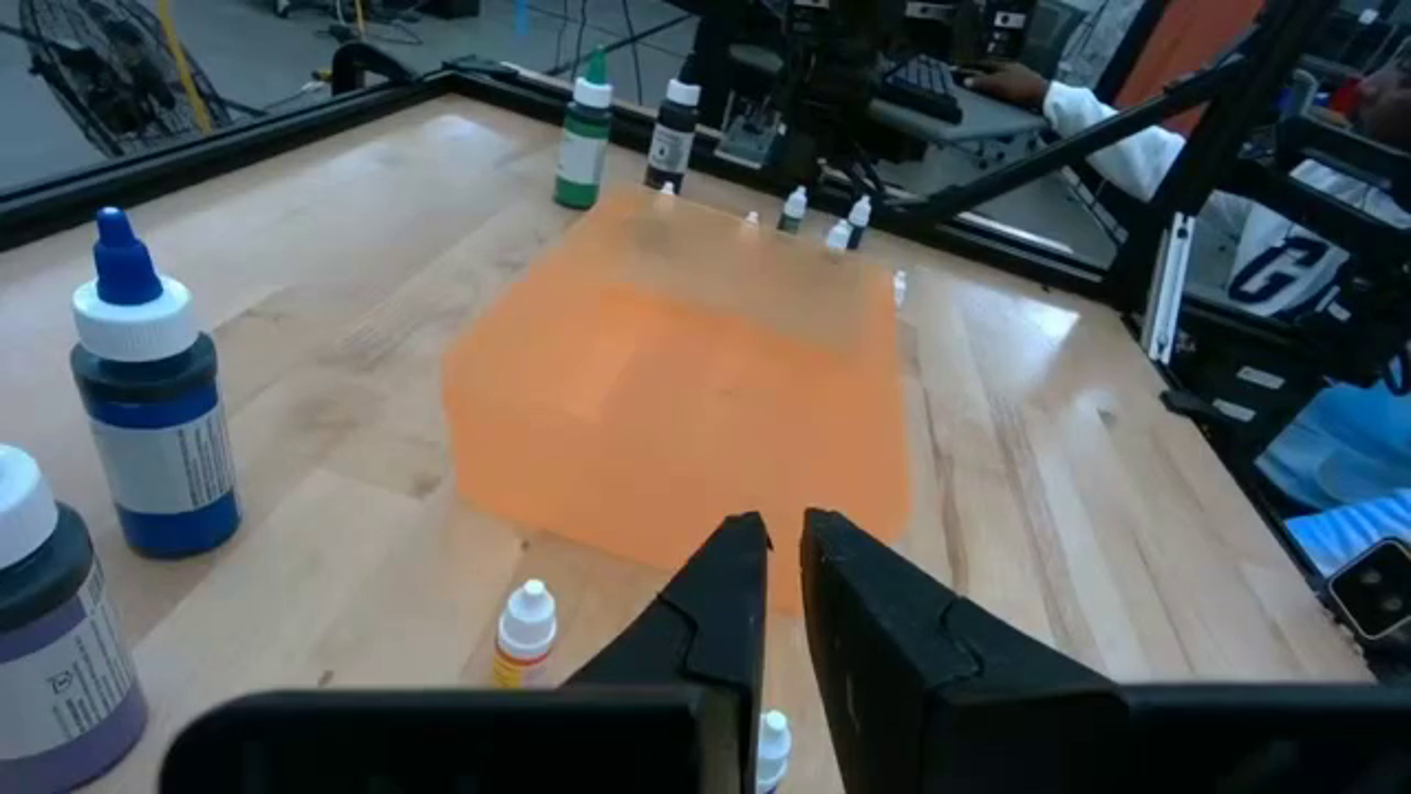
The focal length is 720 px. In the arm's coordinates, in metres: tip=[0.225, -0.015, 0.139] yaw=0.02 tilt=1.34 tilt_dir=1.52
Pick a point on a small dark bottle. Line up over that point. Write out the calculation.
Small dark bottle: pixel (76, 704)
Where the gripper would land: below the image
Gap right in the image ≈ -0.139 m
Gap up in the image ≈ 0.025 m
Image right, in the arm's axes = (cos(yaw), sin(yaw)) = (cos(0.02), sin(0.02)) = (1.000, 0.020)
Image up, in the arm's axes = (-sin(yaw), cos(yaw)) = (-0.020, 1.000)
Move = gap right × image right + gap up × image up = -0.139 × (1.000, 0.020) + 0.025 × (-0.020, 1.000) = (-0.140, 0.022) m
Goal = tip + move = (0.225, -0.015) + (-0.140, 0.022) = (0.085, 0.007) m
Length of the move = √((-0.140)² + 0.022²) = 0.142 m
Already lined up (within 0.02 m)? 0.142 ≥ 0.02, so no
